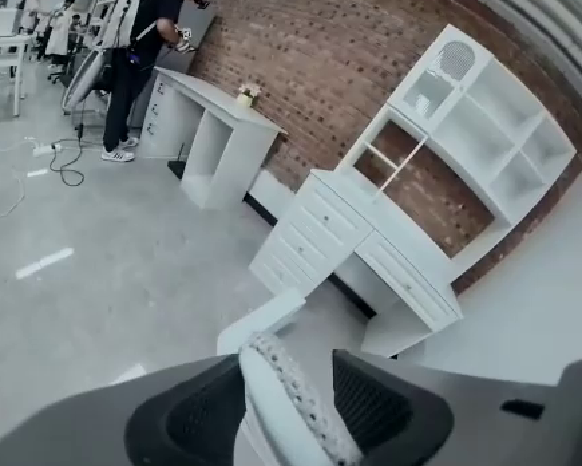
Operator: please estimate depth for the spot at pixel x=315, y=146
(a) 17.8 ft
(b) 2.6 ft
(c) 5.0 ft
(d) 9.4 ft
Robot: (c)
Operator: farther from camera: the spot at pixel x=147, y=189 than the spot at pixel x=217, y=279?
(a) Yes
(b) No
Robot: (a)
Operator: The spot at pixel x=431, y=185 — depth?
(a) 7.4 ft
(b) 4.0 ft
(c) 2.1 ft
(d) 1.2 ft
Robot: (b)
Operator: How far is the spot at pixel x=269, y=243 from me, looking through this camera?
(a) 8.1 ft
(b) 12.0 ft
(c) 3.7 ft
(d) 5.5 ft
Robot: (c)
